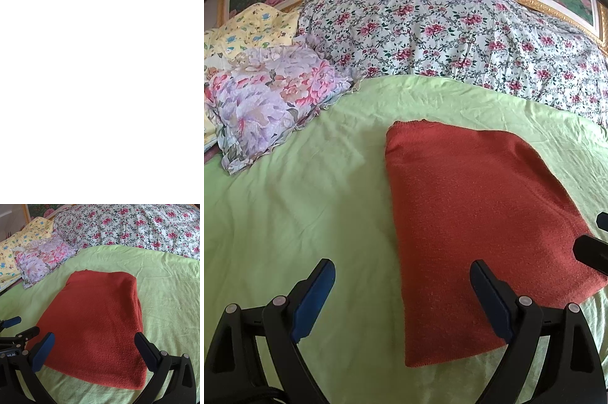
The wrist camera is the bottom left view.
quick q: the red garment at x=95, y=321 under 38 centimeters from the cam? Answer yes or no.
yes

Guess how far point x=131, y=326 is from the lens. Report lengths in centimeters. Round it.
approximately 15 centimeters

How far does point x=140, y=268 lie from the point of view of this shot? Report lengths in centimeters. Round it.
approximately 34 centimeters

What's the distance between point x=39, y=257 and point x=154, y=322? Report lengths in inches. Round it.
approximately 24 inches

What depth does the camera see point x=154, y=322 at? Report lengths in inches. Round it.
approximately 7 inches

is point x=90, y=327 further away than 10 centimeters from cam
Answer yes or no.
yes

